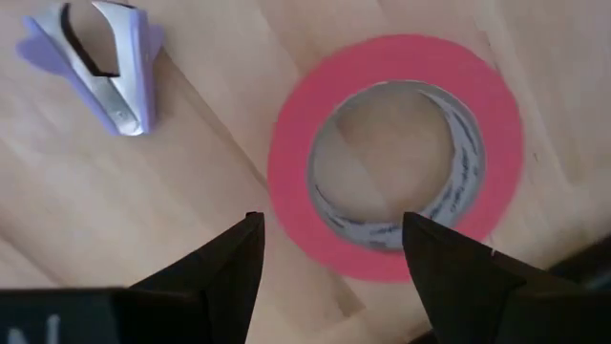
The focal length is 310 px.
depth at the spot at [25, 148] (cm) ... 15
the spot at [302, 153] depth beyond the spot at [248, 246] (cm) ... 5
distance between the spot at [242, 235] and the spot at [176, 214] (cm) ... 10
